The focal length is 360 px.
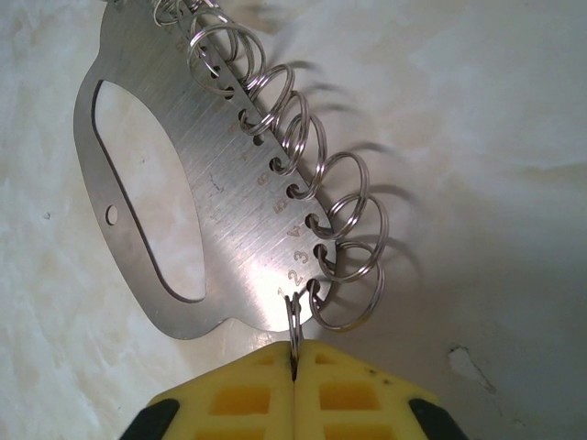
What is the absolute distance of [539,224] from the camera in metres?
0.074

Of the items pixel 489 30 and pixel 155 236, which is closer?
pixel 489 30

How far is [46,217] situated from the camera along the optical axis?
0.543 ft

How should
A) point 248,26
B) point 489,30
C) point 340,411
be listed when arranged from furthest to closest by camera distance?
point 248,26 → point 489,30 → point 340,411

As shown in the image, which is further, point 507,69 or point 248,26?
point 248,26

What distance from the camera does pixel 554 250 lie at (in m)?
0.073

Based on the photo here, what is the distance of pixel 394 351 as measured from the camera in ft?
0.287

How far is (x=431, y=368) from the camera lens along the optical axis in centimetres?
8.3

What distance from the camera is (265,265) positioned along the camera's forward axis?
10.5 centimetres

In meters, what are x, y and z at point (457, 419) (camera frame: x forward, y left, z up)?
(0.080, -0.037, -0.044)

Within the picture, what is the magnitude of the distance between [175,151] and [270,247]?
0.052 metres

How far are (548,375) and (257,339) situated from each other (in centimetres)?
7.1

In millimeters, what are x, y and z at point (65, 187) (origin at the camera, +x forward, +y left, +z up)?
(160, 102, 16)

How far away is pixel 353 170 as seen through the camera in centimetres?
9.5

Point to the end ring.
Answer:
(293,323)

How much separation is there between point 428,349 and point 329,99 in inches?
2.71

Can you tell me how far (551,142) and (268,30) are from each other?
0.083m

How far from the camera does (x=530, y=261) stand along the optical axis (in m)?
0.075
